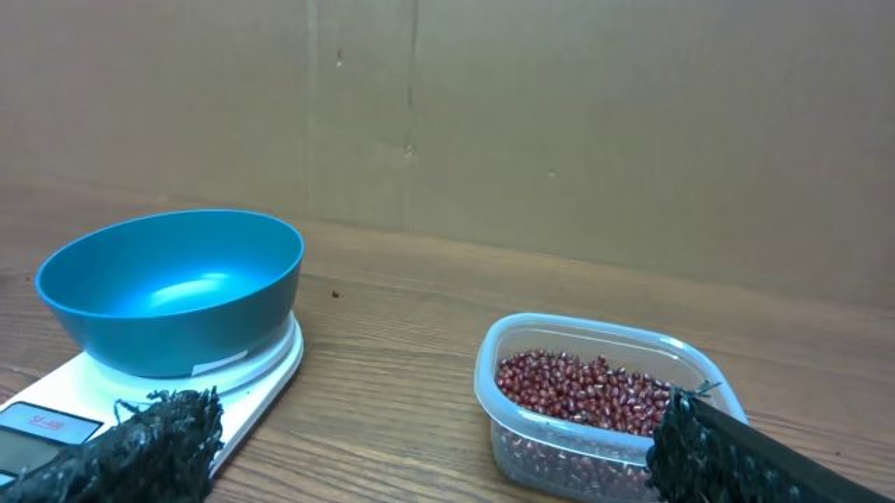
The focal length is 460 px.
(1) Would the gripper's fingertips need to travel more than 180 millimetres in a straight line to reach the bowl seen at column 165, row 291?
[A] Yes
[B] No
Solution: [A]
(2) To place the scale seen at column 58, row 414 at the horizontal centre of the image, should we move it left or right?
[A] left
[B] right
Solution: [B]
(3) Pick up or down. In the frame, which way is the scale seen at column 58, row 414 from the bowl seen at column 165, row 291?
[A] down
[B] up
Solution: [A]
